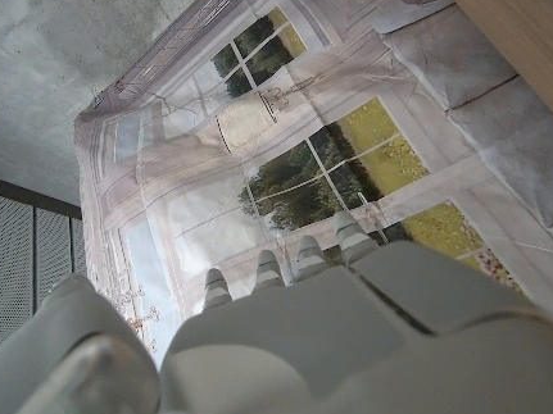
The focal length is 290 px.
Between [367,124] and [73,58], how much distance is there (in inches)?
36.92

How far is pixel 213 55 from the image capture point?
731mm

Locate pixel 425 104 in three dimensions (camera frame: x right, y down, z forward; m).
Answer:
(0.224, -0.146, 0.506)

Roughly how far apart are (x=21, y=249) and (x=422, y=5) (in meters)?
1.526

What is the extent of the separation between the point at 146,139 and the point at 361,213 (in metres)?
0.515

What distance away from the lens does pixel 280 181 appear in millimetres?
522

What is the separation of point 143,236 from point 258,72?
42.2 cm

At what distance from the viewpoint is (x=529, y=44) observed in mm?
443

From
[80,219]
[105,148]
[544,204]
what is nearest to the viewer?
[544,204]

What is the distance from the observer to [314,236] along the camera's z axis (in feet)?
1.483

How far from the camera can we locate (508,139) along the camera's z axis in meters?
0.460

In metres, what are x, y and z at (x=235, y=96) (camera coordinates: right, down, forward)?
(-0.098, -0.229, 0.650)

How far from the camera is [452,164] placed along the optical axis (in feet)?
1.531

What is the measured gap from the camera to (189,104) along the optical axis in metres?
0.700

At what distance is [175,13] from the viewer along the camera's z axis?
891 millimetres

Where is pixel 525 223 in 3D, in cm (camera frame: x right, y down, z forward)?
(29.8, 2.0, 41.8)

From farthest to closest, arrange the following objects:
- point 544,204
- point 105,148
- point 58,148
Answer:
point 58,148 → point 105,148 → point 544,204

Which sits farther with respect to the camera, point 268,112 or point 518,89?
point 268,112

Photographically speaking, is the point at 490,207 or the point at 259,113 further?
the point at 259,113

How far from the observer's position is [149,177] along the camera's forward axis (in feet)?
1.912

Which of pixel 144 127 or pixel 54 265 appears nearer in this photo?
pixel 144 127

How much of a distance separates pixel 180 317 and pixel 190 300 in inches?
1.40

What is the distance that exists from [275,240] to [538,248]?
0.312 metres
